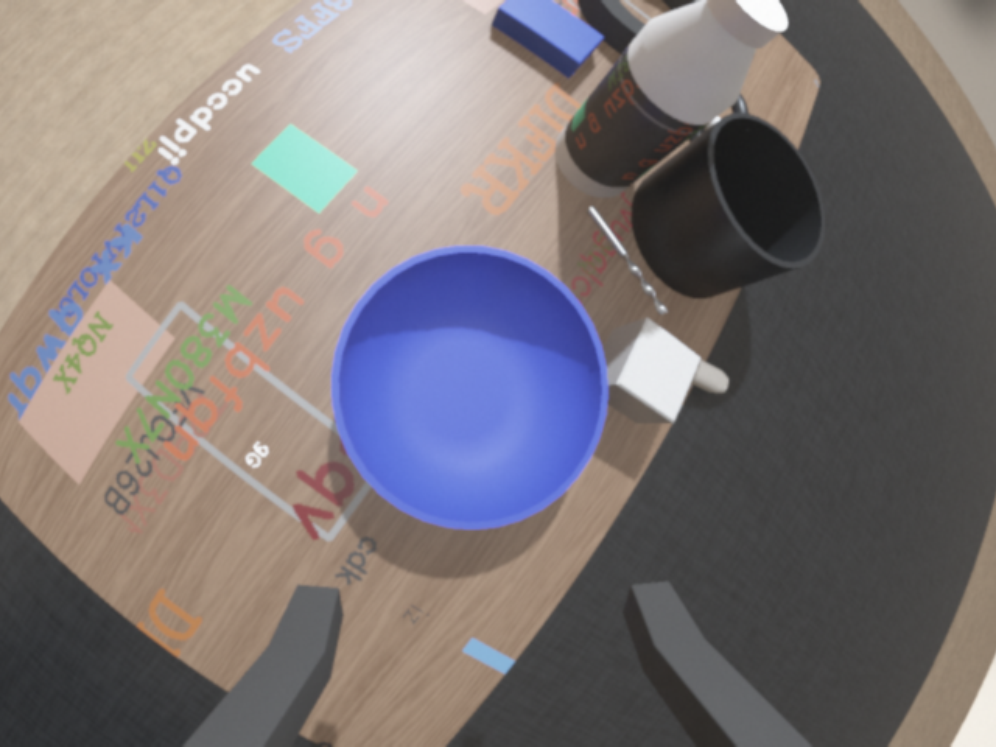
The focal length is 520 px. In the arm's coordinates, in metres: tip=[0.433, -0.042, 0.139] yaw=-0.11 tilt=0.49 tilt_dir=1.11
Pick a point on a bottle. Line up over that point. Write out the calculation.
Bottle: pixel (663, 91)
Spot straight below the gripper: (413, 507)
Error right in the picture ~ 0.085 m
Error up in the picture ~ 0.172 m
Picture right, in the arm's axes = (cos(yaw), sin(yaw)) = (cos(-0.11), sin(-0.11)) = (0.994, -0.110)
Picture up, in the arm's axes = (-sin(yaw), cos(yaw)) = (0.110, 0.994)
Move = error right * picture right + error up * picture up = 0.085 * (0.994, -0.110) + 0.172 * (0.110, 0.994) = (0.103, 0.162) m
New position = tip + move = (0.433, -0.042) + (0.103, 0.162) = (0.536, 0.120) m
Distance to move = sqrt(0.103**2 + 0.162**2) = 0.192 m
Lined up to begin with (within 0.02 m)? 0.192 >= 0.02, so no
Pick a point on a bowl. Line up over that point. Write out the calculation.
Bowl: pixel (469, 386)
Spot straight below the gripper: (413, 507)
Error right in the picture ~ 0.025 m
Error up in the picture ~ 0.057 m
Picture right, in the arm's axes = (cos(yaw), sin(yaw)) = (cos(-0.11), sin(-0.11)) = (0.994, -0.110)
Picture up, in the arm's axes = (-sin(yaw), cos(yaw)) = (0.110, 0.994)
Move = error right * picture right + error up * picture up = 0.025 * (0.994, -0.110) + 0.057 * (0.110, 0.994) = (0.031, 0.054) m
New position = tip + move = (0.433, -0.042) + (0.031, 0.054) = (0.464, 0.012) m
Distance to move = sqrt(0.031**2 + 0.054**2) = 0.062 m
Lined up to begin with (within 0.02 m)? 0.062 >= 0.02, so no
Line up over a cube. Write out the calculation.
Cube: pixel (648, 372)
Spot straight below the gripper: (413, 507)
Error right in the picture ~ 0.104 m
Error up in the picture ~ 0.064 m
Picture right, in the arm's axes = (cos(yaw), sin(yaw)) = (cos(-0.11), sin(-0.11)) = (0.994, -0.110)
Picture up, in the arm's axes = (-sin(yaw), cos(yaw)) = (0.110, 0.994)
Move = error right * picture right + error up * picture up = 0.104 * (0.994, -0.110) + 0.064 * (0.110, 0.994) = (0.110, 0.052) m
New position = tip + move = (0.433, -0.042) + (0.110, 0.052) = (0.543, 0.010) m
Distance to move = sqrt(0.110**2 + 0.052**2) = 0.122 m
Lined up to begin with (within 0.02 m)? 0.122 >= 0.02, so no
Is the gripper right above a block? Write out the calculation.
Block: pixel (548, 33)
Spot straight below the gripper: (413, 507)
Error right in the picture ~ 0.070 m
Error up in the picture ~ 0.267 m
Picture right, in the arm's axes = (cos(yaw), sin(yaw)) = (cos(-0.11), sin(-0.11)) = (0.994, -0.110)
Picture up, in the arm's axes = (-sin(yaw), cos(yaw)) = (0.110, 0.994)
Move = error right * picture right + error up * picture up = 0.070 * (0.994, -0.110) + 0.267 * (0.110, 0.994) = (0.099, 0.258) m
New position = tip + move = (0.433, -0.042) + (0.099, 0.258) = (0.532, 0.216) m
Distance to move = sqrt(0.099**2 + 0.258**2) = 0.276 m
Lined up (within 0.02 m)? 0.276 >= 0.02, so no
